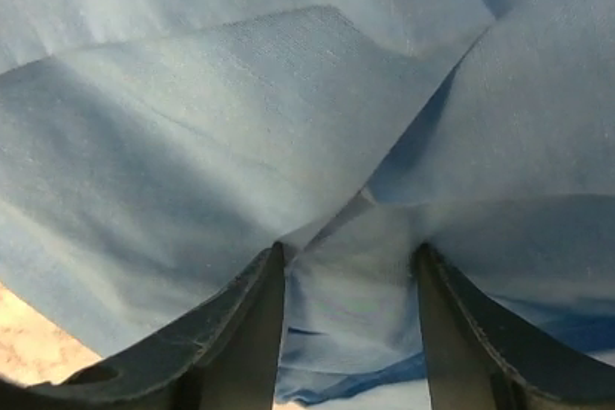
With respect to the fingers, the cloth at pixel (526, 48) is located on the right.
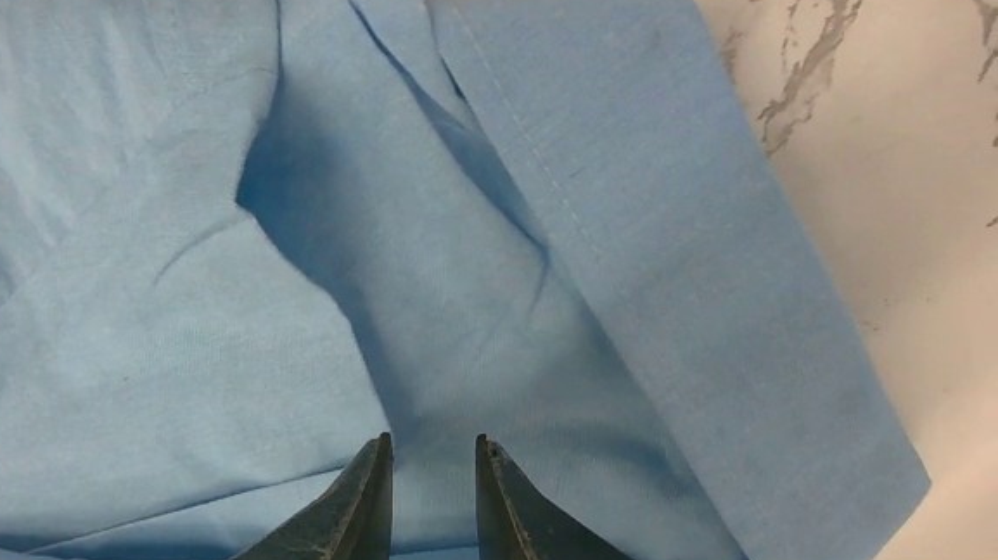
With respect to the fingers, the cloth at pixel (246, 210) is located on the left.
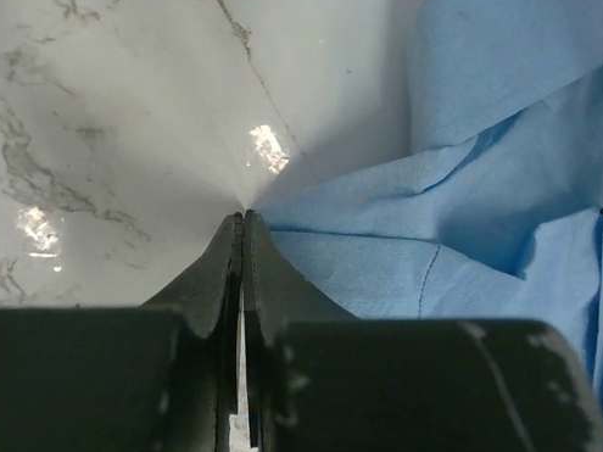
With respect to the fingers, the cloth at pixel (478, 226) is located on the right.
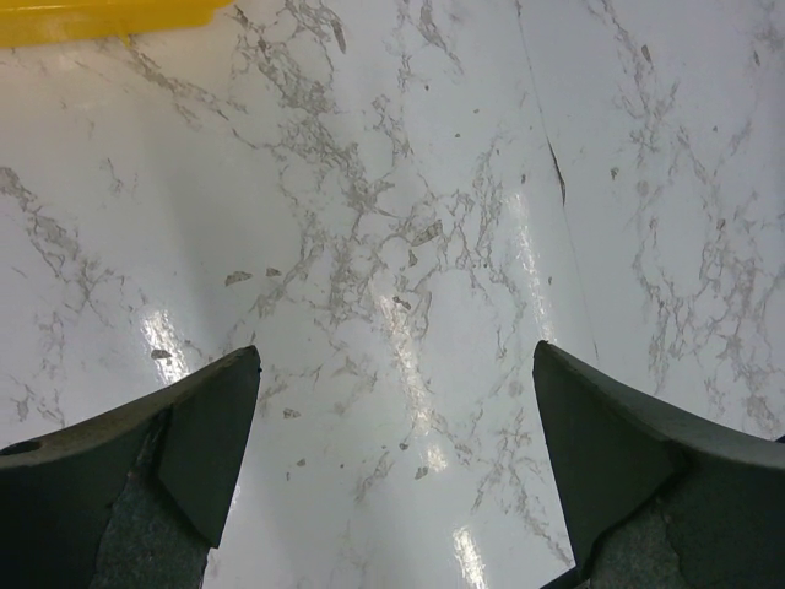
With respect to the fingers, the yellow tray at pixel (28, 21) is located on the left.
